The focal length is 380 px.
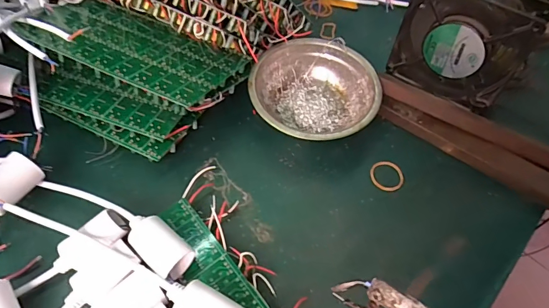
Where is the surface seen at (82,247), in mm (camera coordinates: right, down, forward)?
(-139, 68, 276)

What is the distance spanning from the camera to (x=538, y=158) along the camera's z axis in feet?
1.21

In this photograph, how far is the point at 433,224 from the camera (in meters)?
0.34

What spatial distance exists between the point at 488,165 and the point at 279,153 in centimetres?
20.2

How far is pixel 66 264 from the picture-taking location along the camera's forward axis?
0.28 metres

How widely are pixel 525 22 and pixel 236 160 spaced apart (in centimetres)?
28.7

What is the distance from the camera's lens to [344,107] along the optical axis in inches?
16.14

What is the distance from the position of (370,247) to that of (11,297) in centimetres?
26.7

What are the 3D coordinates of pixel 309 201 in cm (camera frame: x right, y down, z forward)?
(3.1, 4.3, 34.6)

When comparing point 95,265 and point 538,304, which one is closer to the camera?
point 95,265

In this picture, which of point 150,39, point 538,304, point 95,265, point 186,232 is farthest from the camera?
point 538,304

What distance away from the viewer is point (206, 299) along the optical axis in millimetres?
252

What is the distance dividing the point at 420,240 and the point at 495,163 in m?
0.11

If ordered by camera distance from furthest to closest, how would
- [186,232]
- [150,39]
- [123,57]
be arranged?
[150,39], [123,57], [186,232]

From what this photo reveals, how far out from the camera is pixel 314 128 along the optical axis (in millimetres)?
394

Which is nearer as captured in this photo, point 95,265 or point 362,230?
point 95,265

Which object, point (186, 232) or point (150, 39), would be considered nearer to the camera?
point (186, 232)

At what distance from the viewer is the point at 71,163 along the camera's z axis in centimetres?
35.1

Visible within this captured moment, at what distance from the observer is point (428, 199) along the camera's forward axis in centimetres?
35.5

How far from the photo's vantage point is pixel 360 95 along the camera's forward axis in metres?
0.40

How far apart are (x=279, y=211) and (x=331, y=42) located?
19.3cm

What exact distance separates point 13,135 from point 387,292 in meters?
0.33

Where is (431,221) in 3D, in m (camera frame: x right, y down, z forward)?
(0.142, 0.061, 0.344)
